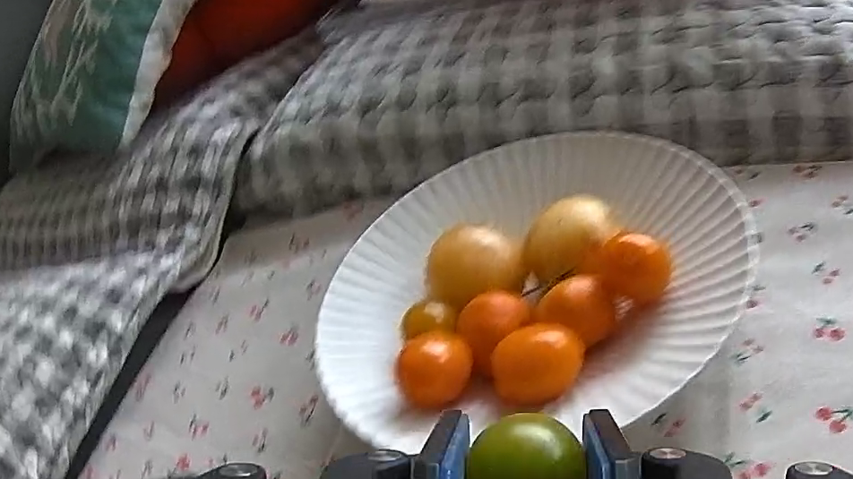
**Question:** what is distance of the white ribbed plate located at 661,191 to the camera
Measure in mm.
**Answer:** 335 millimetres

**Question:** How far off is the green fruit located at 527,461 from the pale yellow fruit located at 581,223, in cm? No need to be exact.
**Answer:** 20 centimetres

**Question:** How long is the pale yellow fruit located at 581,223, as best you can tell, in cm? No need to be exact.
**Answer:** 5 centimetres

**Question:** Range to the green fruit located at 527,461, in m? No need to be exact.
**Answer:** 0.13 metres

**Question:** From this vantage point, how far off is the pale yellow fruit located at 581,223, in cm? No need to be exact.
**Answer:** 31 centimetres

